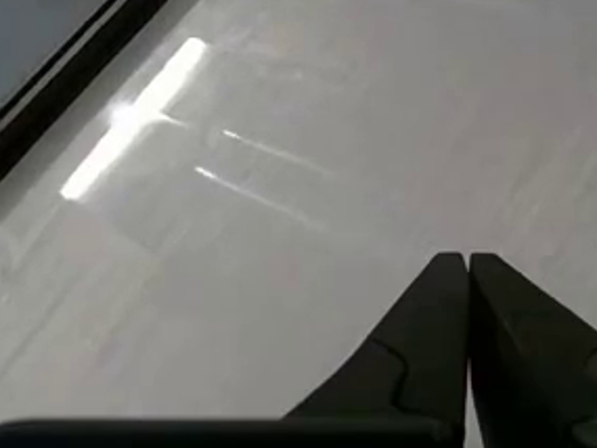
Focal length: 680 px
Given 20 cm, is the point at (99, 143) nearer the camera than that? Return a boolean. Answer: False
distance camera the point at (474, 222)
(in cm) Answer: It's roughly 23.7 cm from the lens.
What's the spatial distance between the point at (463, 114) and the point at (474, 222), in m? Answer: Just about 0.051 m.
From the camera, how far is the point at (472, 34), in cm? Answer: About 28.3 cm from the camera.
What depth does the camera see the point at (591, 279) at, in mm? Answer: Roughly 209 mm.
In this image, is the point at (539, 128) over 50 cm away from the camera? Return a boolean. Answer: False
